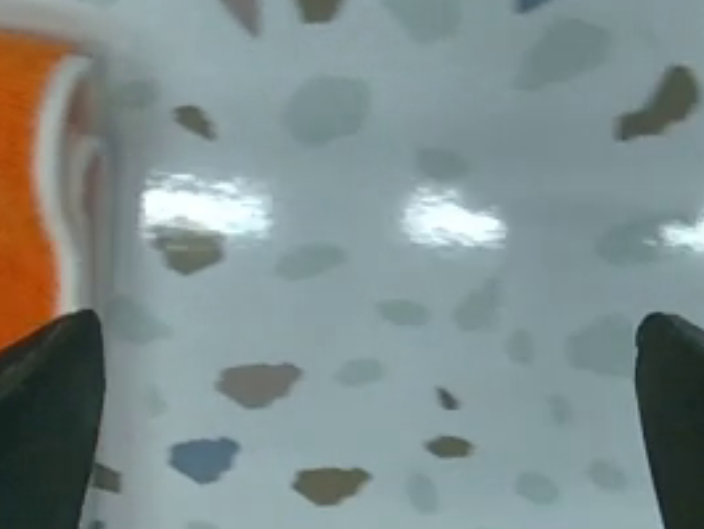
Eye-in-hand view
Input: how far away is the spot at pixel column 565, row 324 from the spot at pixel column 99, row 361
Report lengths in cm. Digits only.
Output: 11.5
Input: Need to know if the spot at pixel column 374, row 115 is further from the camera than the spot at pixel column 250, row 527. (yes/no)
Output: No.
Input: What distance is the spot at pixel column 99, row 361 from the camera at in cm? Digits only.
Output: 15.0
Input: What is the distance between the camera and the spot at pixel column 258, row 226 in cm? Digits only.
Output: 23.7
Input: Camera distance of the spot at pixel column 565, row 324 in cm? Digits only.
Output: 23.0
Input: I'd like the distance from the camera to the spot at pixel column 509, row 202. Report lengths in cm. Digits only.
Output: 22.3
